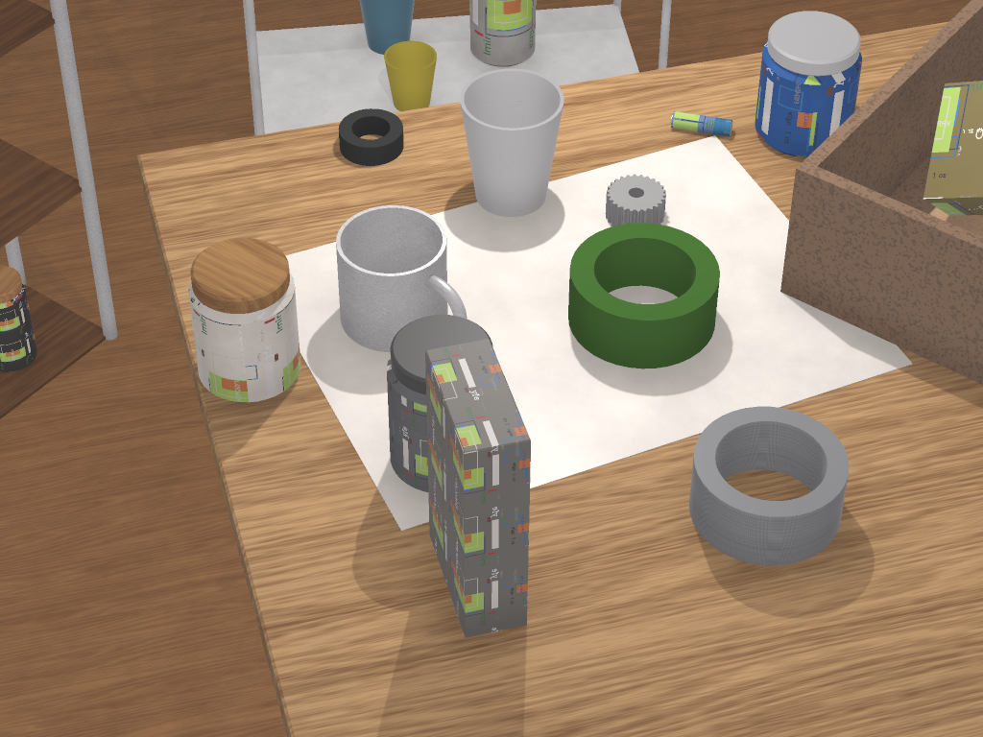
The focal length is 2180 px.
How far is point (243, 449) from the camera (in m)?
1.55
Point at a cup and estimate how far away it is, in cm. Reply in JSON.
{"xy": [511, 153], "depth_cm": 168.3}
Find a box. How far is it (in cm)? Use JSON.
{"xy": [478, 487], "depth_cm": 132.7}
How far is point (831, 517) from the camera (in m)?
1.46
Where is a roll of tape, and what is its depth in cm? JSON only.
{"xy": [756, 518], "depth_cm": 144.1}
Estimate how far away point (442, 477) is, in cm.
139.6
